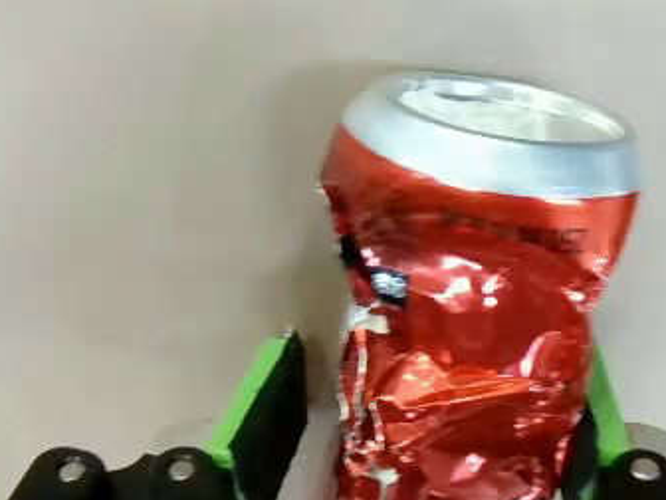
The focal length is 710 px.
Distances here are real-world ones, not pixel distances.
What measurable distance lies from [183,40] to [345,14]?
0.03 m

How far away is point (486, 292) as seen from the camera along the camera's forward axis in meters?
0.11

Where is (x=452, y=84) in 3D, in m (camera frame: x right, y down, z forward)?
(0.021, -0.029, 0.121)

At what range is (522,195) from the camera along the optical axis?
10.8cm

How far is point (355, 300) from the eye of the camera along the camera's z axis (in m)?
0.12

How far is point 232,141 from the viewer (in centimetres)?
14.3

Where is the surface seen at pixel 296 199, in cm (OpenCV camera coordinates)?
(-0.8, -1.0, 14.7)

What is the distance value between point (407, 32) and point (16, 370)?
4.52 inches

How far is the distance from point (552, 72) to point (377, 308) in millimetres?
65

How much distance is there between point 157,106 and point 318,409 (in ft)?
0.25

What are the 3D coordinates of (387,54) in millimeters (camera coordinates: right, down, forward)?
(11, -39, 139)

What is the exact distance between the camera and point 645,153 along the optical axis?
0.15m

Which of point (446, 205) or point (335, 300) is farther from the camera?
point (335, 300)

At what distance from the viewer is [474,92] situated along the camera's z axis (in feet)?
0.39

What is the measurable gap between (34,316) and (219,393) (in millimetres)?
45

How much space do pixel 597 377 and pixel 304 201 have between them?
69mm

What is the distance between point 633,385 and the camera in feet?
0.53

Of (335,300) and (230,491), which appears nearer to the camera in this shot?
(230,491)

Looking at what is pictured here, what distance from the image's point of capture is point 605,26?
0.14 metres

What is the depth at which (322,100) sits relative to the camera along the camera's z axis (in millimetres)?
141
